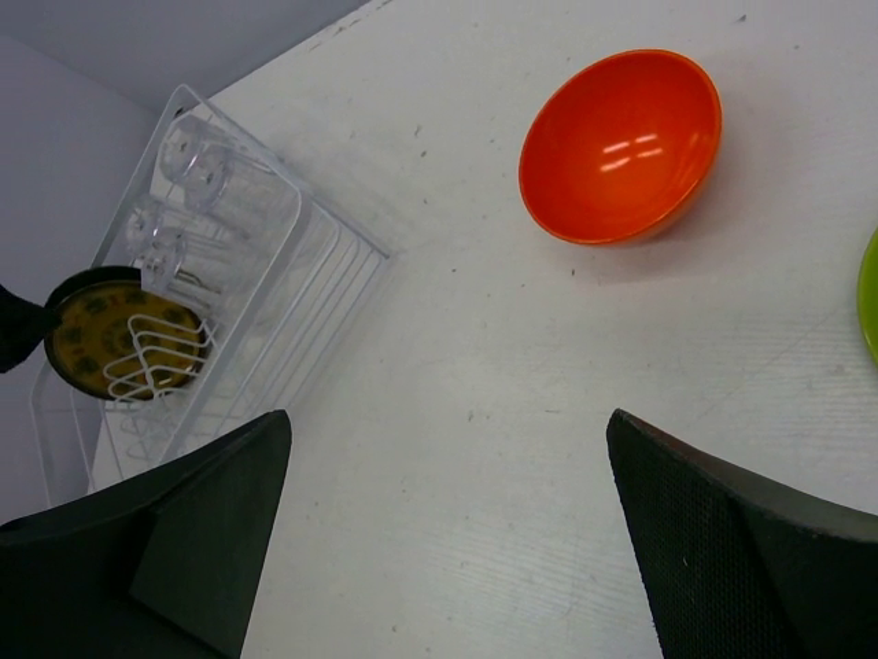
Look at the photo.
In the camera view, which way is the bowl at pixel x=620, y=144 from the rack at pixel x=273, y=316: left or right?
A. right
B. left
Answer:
A.
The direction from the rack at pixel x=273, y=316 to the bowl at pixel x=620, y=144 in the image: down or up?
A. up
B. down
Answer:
A.
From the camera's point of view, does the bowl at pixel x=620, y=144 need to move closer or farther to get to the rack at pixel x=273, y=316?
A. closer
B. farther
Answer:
B.
